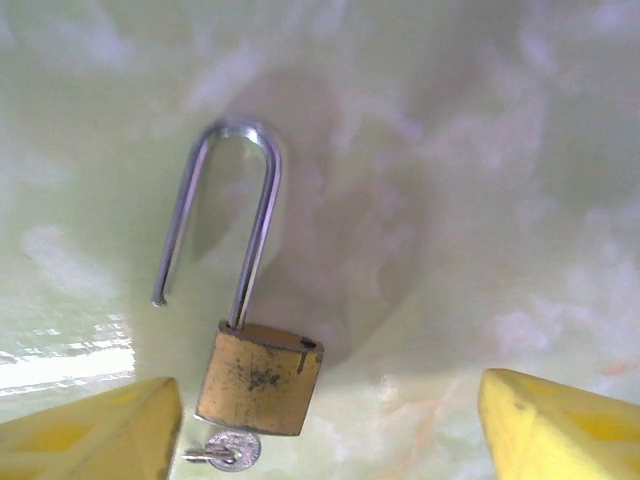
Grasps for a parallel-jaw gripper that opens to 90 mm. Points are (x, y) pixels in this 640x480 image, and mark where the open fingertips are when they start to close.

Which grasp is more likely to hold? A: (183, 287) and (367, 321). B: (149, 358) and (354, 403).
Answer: B

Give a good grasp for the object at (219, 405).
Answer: [[166, 354], [345, 390]]

